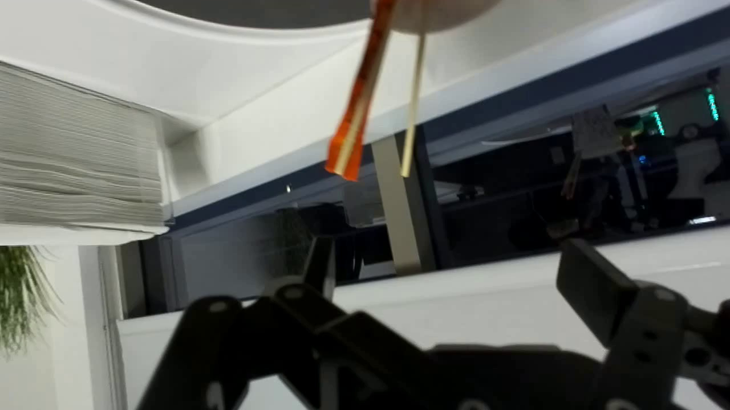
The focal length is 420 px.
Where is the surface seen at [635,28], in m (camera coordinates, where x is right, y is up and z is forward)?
(0.270, 0.181, 0.424)

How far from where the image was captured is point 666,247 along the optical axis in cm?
43.0

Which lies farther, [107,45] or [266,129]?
[266,129]

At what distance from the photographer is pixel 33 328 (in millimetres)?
778

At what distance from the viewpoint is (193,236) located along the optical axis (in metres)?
1.37

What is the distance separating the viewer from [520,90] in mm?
588

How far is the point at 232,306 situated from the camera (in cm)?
10.7

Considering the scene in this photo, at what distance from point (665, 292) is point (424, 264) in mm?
512

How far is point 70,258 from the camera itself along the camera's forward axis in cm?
111.3

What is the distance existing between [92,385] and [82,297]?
8.82 inches

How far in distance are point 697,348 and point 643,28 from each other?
0.43 metres

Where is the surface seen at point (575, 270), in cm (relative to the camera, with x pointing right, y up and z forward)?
(7.4, -2.3, 14.9)

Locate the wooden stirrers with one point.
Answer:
(363, 97)

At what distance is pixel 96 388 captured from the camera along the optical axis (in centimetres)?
106.8

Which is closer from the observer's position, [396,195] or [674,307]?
[674,307]

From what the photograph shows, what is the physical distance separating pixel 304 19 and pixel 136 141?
0.33 metres

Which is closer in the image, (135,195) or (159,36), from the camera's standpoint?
(159,36)

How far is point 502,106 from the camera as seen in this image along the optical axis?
0.63 meters
